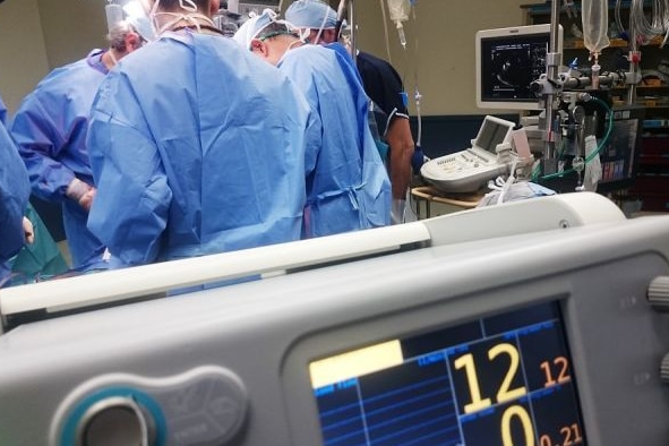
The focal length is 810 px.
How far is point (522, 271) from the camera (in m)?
1.31
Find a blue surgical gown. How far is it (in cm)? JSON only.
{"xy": [196, 153], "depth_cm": 208.7}
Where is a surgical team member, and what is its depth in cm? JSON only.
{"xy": [67, 139], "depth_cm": 275.0}
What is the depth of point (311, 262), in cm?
143.2
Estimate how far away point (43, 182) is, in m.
2.68
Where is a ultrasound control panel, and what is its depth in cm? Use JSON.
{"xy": [474, 160], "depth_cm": 339.9}
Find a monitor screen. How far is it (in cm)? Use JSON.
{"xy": [511, 66], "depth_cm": 342.9}
